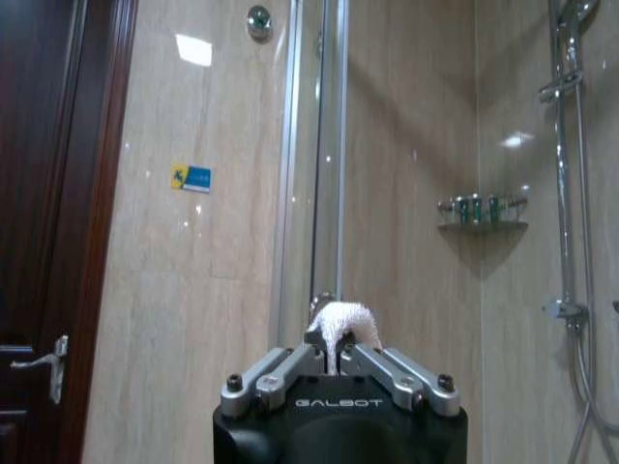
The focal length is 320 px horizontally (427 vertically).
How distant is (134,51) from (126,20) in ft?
0.26

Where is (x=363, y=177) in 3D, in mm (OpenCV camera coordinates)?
(194, -167, 1248)

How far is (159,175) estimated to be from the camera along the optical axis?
3.408 feet

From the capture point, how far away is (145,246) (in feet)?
3.28

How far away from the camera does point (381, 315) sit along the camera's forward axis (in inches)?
47.10

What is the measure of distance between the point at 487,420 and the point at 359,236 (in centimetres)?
73.5

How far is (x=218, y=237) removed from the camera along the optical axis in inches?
41.86

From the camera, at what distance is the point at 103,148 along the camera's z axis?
98.9cm

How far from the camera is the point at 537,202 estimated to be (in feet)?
3.76

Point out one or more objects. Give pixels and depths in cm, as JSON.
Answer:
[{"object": "shower rail", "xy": [566, 164], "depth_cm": 104.0}]

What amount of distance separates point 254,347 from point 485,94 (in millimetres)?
1295

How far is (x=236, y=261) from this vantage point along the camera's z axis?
1069 millimetres

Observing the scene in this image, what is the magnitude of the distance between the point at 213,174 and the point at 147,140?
0.23 metres

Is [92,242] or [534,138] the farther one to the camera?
[534,138]

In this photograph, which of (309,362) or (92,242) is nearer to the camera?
(309,362)

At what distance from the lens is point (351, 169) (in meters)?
1.23

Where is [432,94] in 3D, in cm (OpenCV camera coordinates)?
(52.8, -46.6, 140.2)
